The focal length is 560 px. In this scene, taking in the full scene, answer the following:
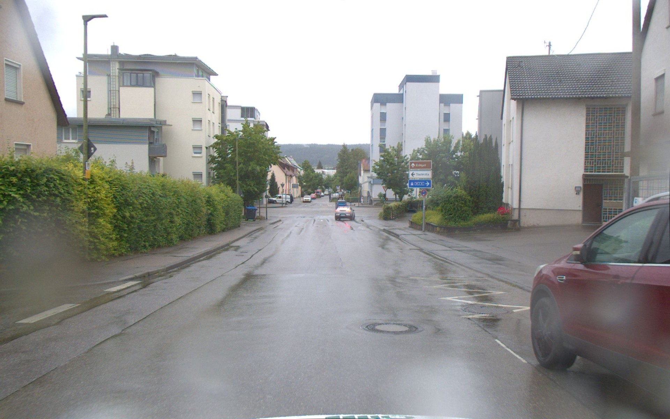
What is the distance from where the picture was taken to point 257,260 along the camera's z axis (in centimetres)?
1710

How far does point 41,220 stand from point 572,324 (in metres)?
11.5

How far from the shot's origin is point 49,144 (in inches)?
846

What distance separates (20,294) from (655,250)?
12331 mm

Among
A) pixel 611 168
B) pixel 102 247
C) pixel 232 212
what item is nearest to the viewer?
pixel 102 247

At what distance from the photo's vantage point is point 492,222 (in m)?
30.9

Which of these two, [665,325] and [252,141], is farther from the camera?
[252,141]

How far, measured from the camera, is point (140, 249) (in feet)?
59.8

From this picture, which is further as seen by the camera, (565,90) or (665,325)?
(565,90)

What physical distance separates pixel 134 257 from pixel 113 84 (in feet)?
152

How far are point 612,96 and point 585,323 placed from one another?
2845 centimetres

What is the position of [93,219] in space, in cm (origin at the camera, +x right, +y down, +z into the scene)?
(-662, 34, 1508)

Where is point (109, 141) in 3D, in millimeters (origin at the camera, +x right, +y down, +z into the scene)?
(-21272, -5614, 51826)

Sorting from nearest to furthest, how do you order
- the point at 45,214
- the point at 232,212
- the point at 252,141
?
the point at 45,214 < the point at 232,212 < the point at 252,141

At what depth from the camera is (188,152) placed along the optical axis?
59.6m

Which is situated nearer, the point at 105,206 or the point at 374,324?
the point at 374,324

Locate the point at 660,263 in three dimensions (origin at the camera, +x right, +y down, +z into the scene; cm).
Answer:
(228, 39, 401)

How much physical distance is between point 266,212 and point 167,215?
1729 inches

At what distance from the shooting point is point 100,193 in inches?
600

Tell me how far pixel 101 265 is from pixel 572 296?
12624mm

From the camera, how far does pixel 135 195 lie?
17.5 metres

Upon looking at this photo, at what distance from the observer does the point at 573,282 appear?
5.24 m

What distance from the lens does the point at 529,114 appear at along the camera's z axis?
1231 inches
